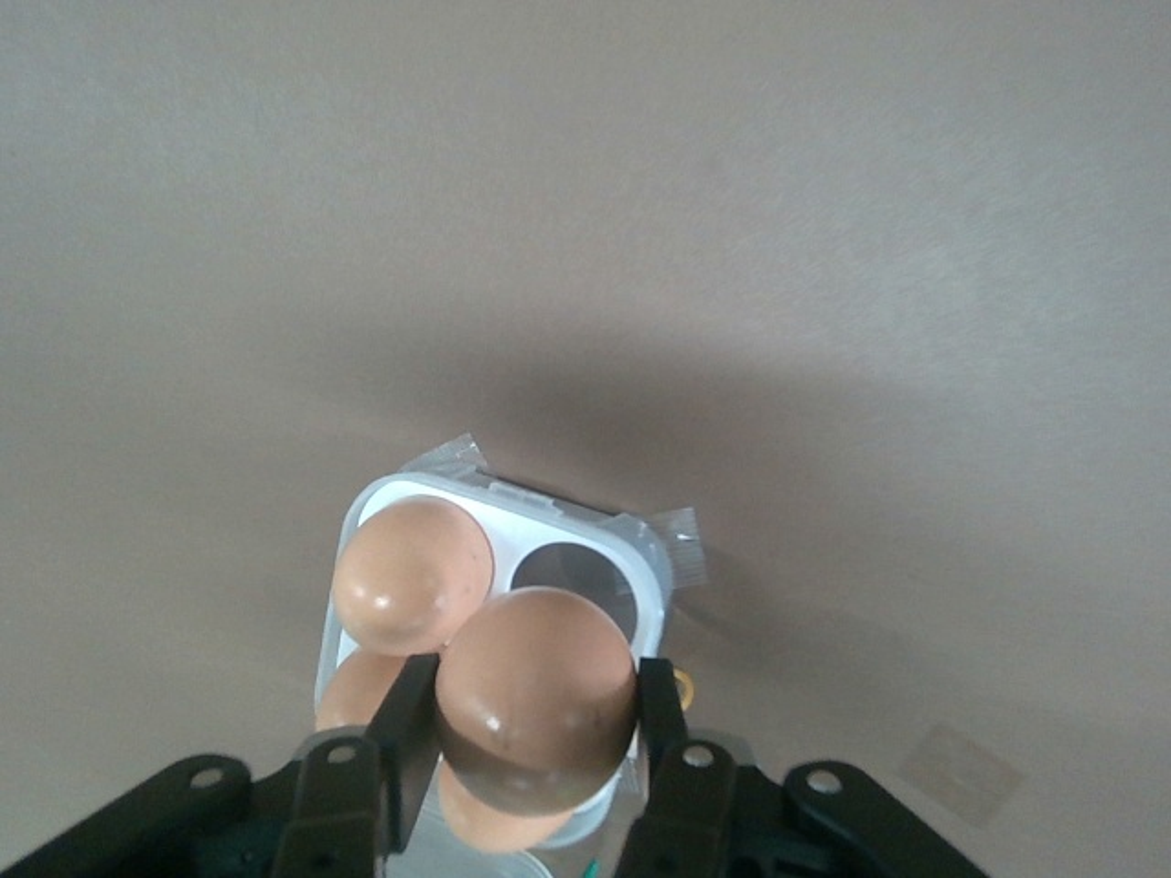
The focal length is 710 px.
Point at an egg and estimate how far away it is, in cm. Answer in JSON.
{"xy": [412, 575], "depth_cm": 19.0}
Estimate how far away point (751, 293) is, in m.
0.213
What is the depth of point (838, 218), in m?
0.204
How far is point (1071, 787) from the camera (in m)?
0.209
